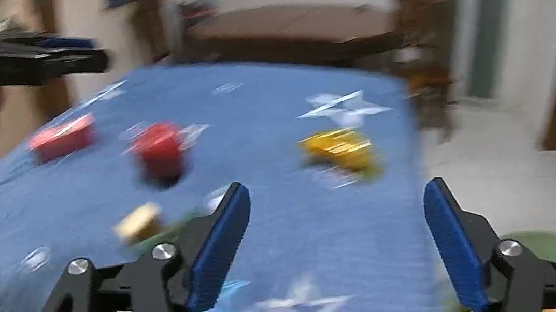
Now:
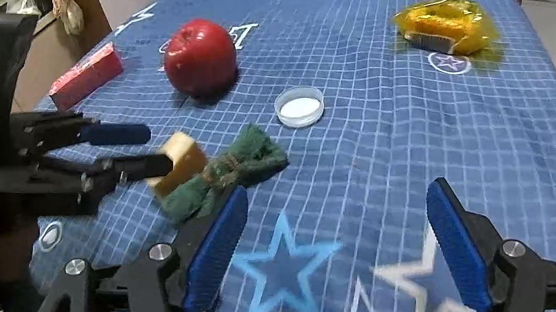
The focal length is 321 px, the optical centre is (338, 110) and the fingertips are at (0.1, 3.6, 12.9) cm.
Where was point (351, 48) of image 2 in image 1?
[267, 160]
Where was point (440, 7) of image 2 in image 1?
[335, 136]
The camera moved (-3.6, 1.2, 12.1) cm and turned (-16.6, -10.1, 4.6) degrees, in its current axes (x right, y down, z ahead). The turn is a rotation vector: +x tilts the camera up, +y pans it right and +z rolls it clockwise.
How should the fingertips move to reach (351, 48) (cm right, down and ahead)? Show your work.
In image 1: (267, 160)
Lens distortion: too large to triangulate
Depth by eye ≈ 34.8 cm
Right of the camera = (x − centre x) × depth / focal length = (351 − 338) × 34.8 / 321 = 1.4 cm
Down from the camera = (y − centre y) × depth / focal length = (48 − 110) × 34.8 / 321 = -6.7 cm
From the fingertips = (right, down, depth) − fingertips = (1.4, -6.7, 34.8) − (0.1, 3.6, 12.9) = (1.3, -10.3, 21.9) cm
Between the fingers? no
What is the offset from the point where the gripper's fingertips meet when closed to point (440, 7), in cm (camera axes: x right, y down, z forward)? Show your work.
In image 1: (335, 136)
Lens distortion: too large to triangulate
Depth by eye ≈ 30.1 cm
Right of the camera ≈ 10.3 cm
Down from the camera ≈ -10.5 cm
From the fingertips = (right, down, depth) − fingertips = (10.3, -10.5, 30.1) − (0.1, 3.6, 12.9) = (10.2, -14.1, 17.2) cm
Between the fingers? no
